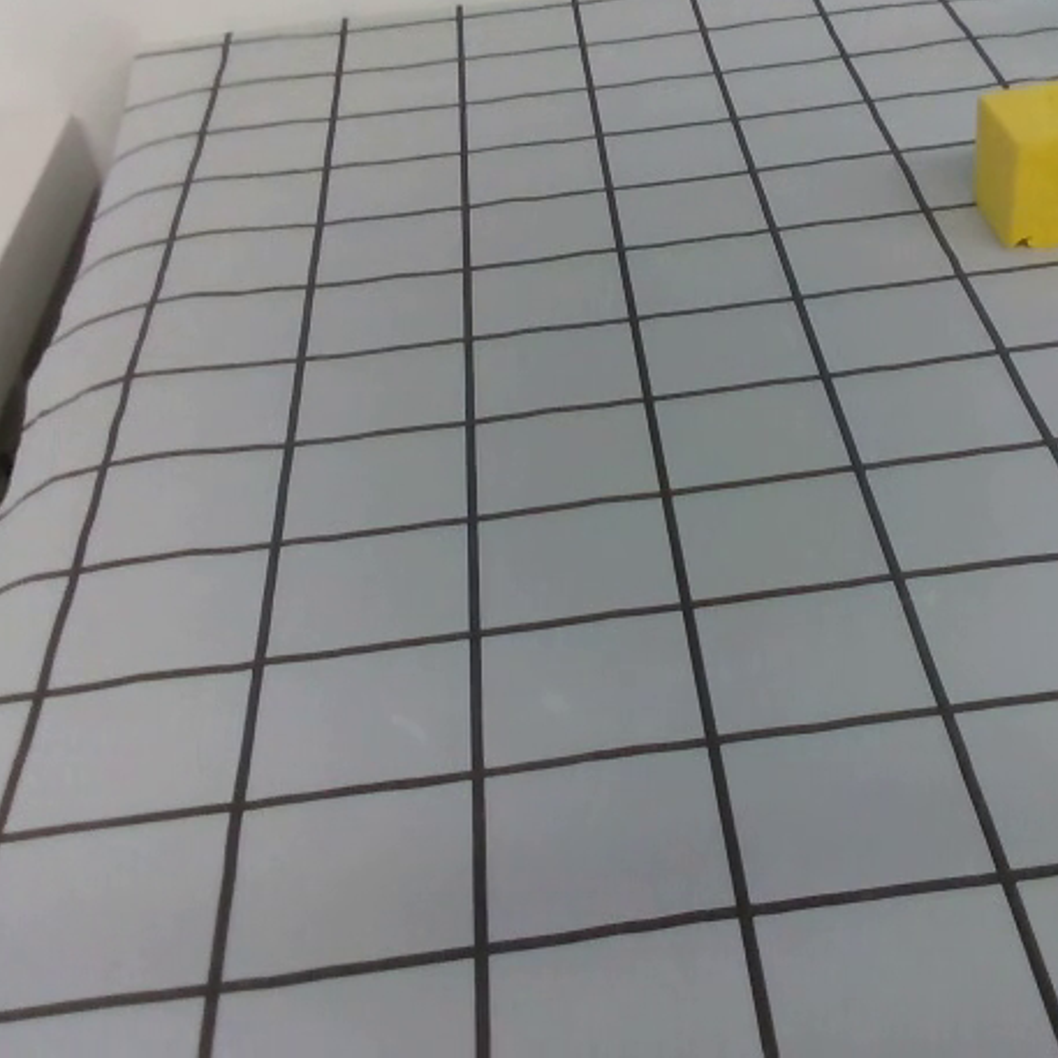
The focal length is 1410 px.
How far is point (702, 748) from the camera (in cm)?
30.1
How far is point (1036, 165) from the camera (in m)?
0.430
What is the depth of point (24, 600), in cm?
35.3
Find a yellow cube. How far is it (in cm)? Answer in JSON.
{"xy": [1056, 144], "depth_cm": 42.7}
